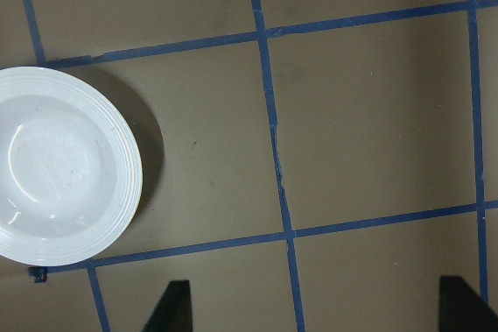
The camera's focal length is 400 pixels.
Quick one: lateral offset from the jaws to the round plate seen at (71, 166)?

25.4 cm left

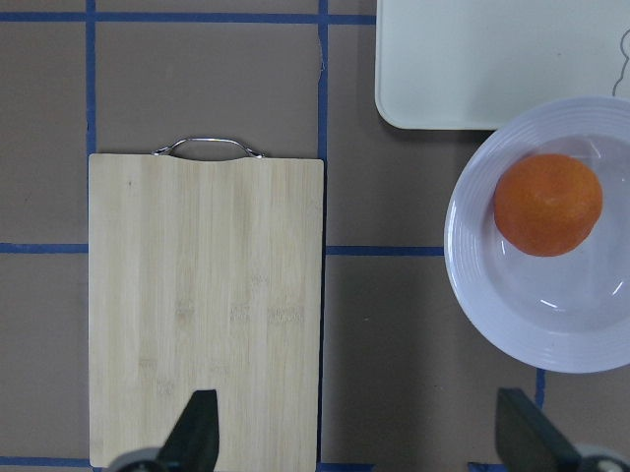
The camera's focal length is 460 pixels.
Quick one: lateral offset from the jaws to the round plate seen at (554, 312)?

23.6 cm right

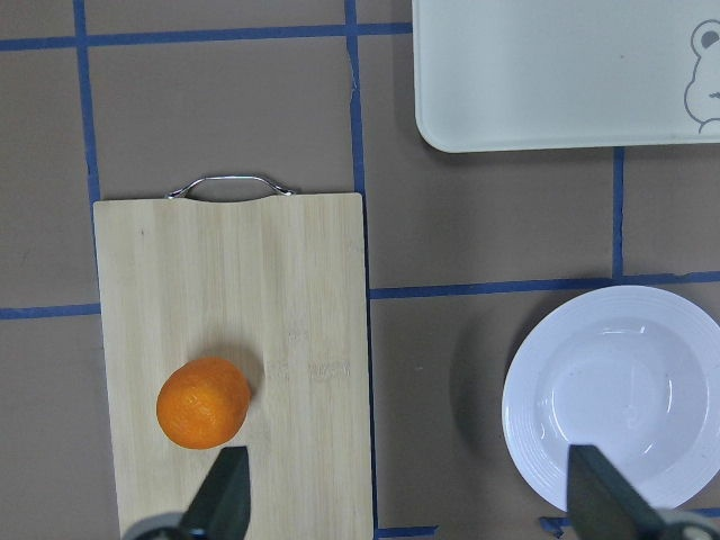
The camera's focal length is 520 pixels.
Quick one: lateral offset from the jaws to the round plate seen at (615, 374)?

23.1 cm right

